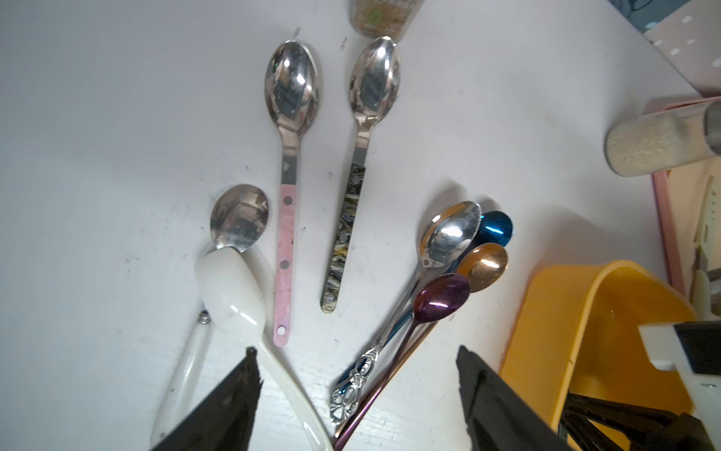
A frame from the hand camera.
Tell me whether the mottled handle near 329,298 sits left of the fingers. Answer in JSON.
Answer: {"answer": true}
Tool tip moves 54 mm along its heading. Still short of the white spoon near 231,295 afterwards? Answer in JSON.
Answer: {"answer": true}
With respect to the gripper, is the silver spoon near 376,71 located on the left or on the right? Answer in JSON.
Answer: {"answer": "right"}
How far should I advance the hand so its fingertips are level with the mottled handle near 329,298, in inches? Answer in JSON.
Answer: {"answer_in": 3.7}
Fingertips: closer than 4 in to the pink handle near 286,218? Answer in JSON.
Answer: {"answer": false}
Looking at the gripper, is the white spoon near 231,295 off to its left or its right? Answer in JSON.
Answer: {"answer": "left"}
